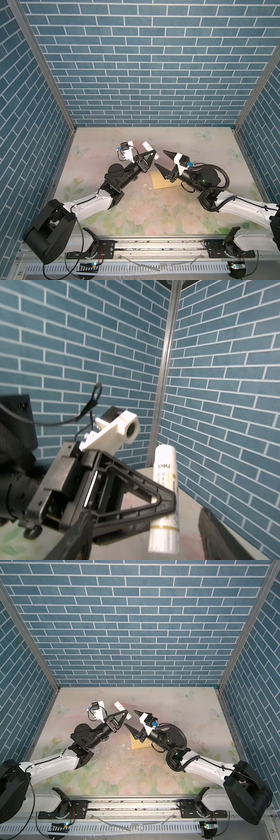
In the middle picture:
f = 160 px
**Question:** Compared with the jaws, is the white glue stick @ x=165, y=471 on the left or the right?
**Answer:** right

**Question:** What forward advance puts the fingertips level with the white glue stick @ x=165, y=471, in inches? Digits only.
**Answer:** 2.3

